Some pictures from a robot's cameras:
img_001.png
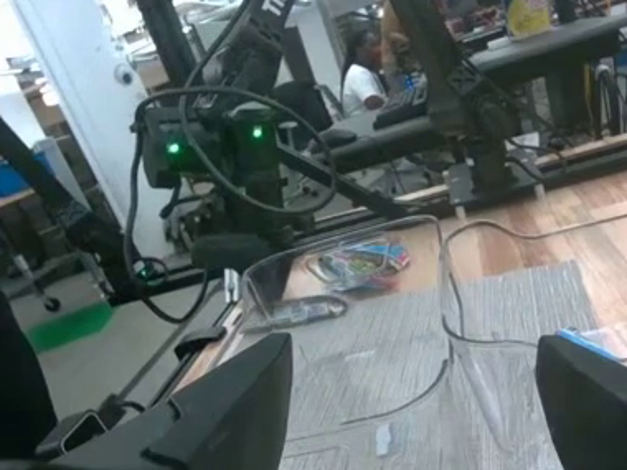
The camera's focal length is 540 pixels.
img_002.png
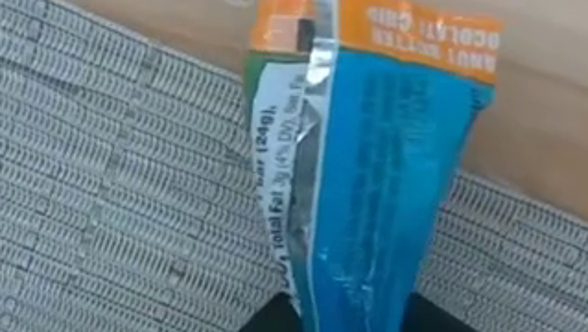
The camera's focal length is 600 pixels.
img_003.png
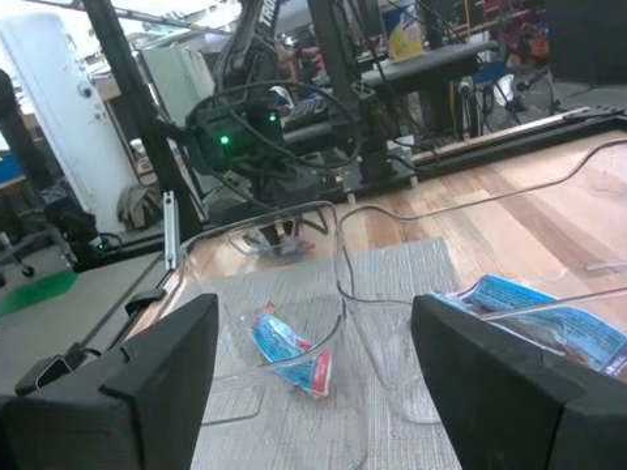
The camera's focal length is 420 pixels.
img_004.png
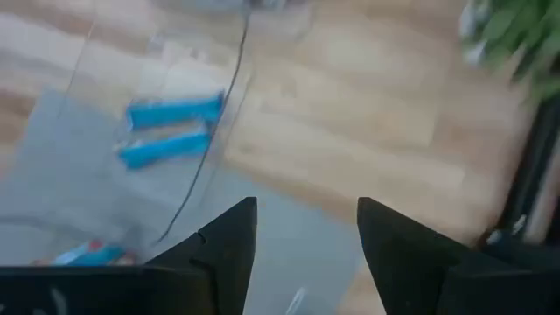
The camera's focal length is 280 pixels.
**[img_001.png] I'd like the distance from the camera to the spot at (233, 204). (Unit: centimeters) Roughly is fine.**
55 cm.

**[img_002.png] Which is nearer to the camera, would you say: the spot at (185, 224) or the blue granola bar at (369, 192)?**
Looks like the blue granola bar at (369, 192).

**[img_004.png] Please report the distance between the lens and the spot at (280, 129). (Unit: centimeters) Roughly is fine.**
Maybe 37 cm.

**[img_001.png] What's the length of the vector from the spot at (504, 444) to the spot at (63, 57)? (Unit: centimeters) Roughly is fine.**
approx 444 cm

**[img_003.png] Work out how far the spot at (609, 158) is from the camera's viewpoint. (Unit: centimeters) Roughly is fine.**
About 61 cm.

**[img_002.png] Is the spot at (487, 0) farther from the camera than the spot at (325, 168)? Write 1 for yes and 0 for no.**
1

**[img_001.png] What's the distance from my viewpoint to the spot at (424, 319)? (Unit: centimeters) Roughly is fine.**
Depth: 51 cm.

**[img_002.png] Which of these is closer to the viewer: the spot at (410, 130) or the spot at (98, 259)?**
Closer: the spot at (410, 130)

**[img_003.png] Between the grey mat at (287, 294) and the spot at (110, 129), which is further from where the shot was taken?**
Looks like the spot at (110, 129).

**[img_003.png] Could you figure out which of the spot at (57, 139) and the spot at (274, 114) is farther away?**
That would be the spot at (57, 139).

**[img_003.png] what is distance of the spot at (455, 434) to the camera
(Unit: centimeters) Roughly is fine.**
It's 9 cm away.

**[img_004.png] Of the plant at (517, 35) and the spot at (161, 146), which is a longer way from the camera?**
The spot at (161, 146) is farther.

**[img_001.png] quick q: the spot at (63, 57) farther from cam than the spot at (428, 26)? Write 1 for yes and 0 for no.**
1

